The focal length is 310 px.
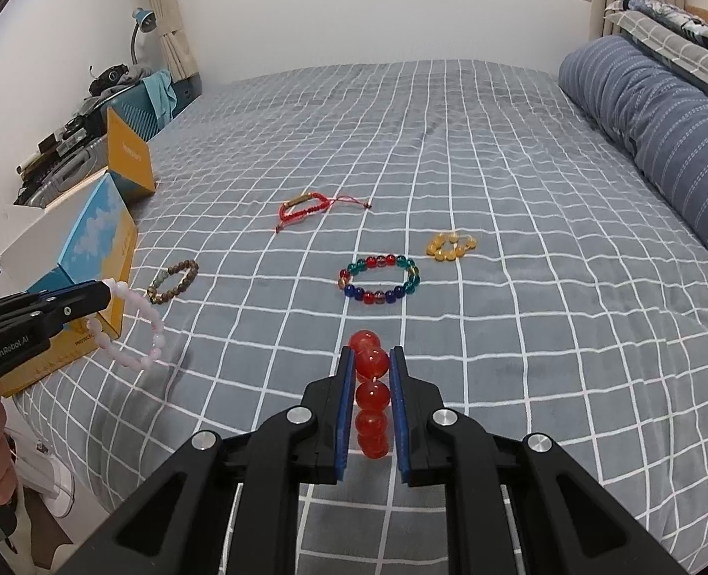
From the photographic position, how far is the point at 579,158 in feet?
1.42

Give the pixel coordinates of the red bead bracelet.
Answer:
(371, 395)

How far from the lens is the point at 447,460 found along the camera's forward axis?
0.210 ft

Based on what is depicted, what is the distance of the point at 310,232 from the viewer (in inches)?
13.25

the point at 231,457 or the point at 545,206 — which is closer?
the point at 231,457

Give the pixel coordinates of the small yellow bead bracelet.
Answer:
(451, 246)

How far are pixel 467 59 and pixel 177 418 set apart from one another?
123.1 centimetres

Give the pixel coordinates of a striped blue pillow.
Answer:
(677, 156)

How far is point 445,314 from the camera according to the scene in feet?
0.80

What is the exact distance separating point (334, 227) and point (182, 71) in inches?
50.06

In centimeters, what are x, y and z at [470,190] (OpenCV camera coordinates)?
(15.2, -12.7, 36.9)

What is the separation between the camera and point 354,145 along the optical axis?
1.720ft

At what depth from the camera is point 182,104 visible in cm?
103.9

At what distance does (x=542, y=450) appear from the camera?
55 mm

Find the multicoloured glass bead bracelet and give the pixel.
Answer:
[379, 279]

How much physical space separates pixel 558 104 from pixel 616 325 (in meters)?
0.79

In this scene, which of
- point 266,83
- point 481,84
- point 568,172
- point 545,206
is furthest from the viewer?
point 266,83

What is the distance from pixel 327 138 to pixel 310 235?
13.46 inches

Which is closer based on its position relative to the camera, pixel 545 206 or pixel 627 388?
pixel 627 388

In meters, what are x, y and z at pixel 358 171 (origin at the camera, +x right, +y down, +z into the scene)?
(0.006, -0.173, 0.439)

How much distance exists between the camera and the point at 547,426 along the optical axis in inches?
6.64
